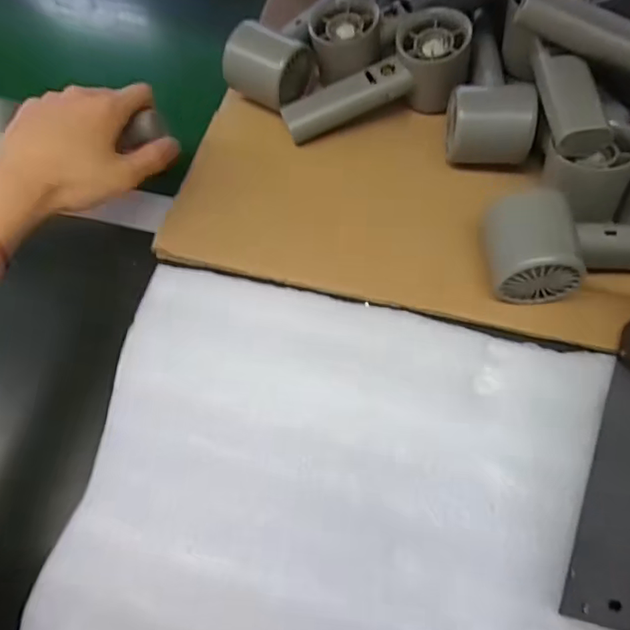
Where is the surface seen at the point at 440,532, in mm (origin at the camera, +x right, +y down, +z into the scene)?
(72, 125, 296)

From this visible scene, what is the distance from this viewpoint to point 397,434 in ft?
1.050

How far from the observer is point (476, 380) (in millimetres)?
333

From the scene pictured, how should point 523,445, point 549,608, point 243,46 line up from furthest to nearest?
point 243,46 > point 523,445 > point 549,608

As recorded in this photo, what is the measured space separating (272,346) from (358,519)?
0.124 m

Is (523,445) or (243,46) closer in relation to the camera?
(523,445)

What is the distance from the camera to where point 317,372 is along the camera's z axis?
34.4cm

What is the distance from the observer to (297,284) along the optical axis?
374mm

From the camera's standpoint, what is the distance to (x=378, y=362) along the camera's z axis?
342mm

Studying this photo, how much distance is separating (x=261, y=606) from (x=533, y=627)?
14.9 centimetres

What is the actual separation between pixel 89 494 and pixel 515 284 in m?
0.296

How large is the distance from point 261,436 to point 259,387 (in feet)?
0.107

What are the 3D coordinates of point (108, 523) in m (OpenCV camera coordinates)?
(-0.122, 0.123, 0.302)

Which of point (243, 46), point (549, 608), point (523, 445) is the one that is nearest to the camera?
point (549, 608)

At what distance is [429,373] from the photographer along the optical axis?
336 millimetres

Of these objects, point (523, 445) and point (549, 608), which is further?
point (523, 445)

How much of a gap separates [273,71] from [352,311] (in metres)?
0.204

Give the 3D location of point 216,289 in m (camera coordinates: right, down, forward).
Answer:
(-0.072, -0.019, 0.374)

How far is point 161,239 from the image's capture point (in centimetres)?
39.2

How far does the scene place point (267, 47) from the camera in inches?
16.09

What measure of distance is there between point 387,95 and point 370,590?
35.4cm

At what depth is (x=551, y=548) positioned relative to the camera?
291 mm
